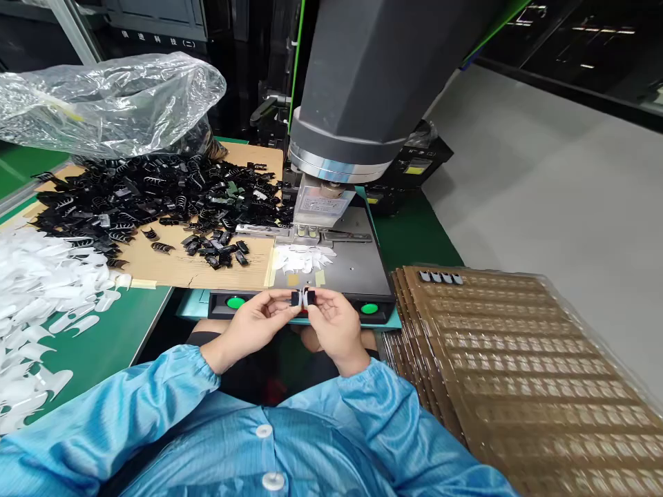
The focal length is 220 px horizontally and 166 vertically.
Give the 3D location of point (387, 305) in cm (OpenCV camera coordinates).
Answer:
(12.9, 18.1, 55.4)

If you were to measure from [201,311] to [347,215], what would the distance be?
1.693 feet

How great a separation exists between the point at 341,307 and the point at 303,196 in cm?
25.3

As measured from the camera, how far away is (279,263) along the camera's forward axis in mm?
474

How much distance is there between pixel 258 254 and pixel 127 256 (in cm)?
26.5

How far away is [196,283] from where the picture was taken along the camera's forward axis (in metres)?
0.40

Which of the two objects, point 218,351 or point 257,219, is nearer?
point 218,351

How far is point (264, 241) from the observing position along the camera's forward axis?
0.51 meters

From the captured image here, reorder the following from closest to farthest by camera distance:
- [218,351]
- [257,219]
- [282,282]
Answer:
[218,351]
[282,282]
[257,219]

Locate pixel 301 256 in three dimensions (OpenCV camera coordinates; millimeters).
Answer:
(-70, 23, 504)

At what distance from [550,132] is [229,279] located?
2.47 metres

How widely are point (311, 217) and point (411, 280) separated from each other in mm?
428

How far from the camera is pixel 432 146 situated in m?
1.58

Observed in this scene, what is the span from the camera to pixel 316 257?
51.5cm

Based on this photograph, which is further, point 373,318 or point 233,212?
point 373,318

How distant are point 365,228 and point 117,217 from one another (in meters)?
0.60

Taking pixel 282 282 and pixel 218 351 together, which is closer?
pixel 218 351

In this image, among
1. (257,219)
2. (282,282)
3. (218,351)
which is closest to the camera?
(218,351)

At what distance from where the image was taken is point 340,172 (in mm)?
312

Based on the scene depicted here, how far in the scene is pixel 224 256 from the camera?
0.44 metres

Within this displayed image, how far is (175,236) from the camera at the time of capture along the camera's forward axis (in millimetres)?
438

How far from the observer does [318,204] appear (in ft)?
1.24

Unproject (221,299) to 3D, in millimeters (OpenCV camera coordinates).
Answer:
(-230, 142, 431)
